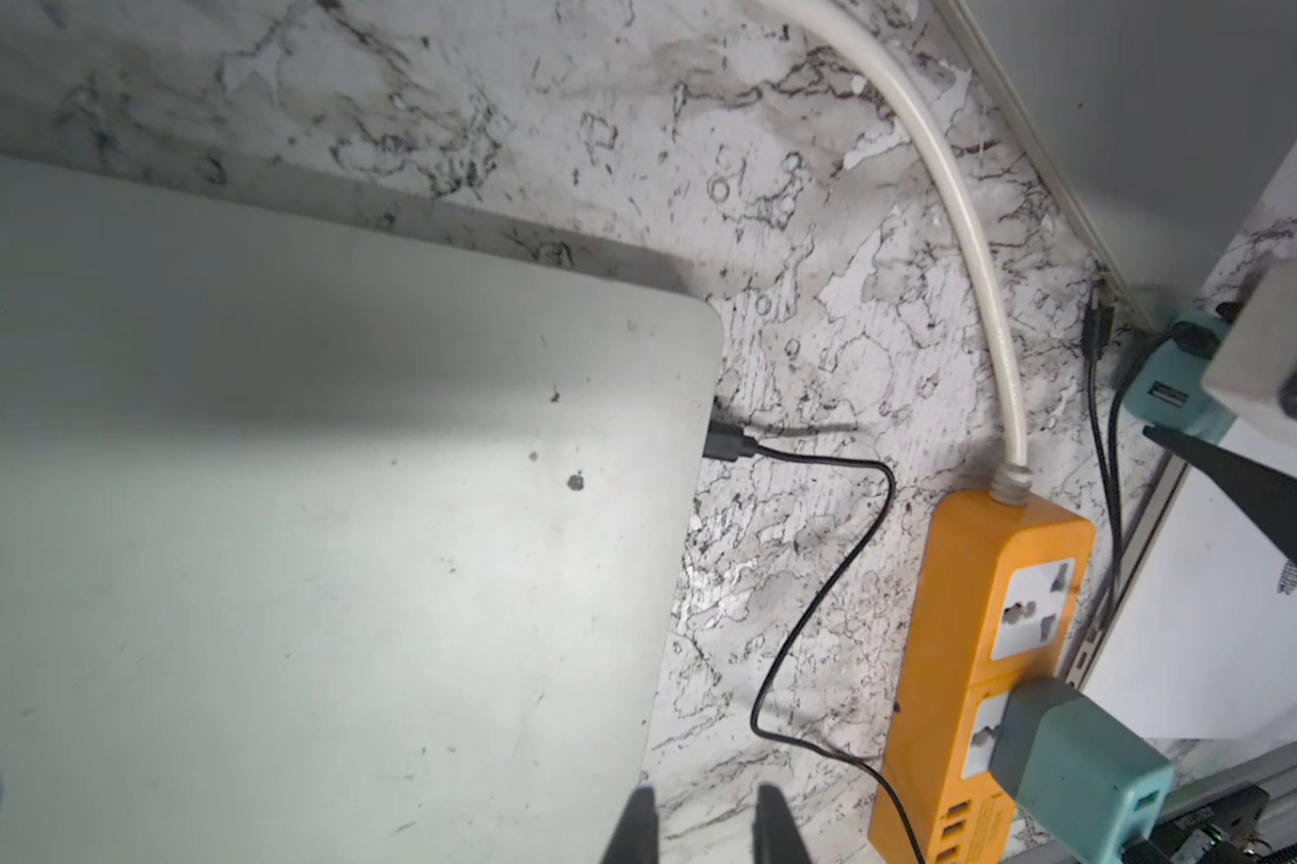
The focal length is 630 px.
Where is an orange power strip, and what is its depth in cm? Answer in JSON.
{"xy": [1002, 573], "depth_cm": 20.4}
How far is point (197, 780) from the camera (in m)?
0.14
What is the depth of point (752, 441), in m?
0.17
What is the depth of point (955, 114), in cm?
17.9
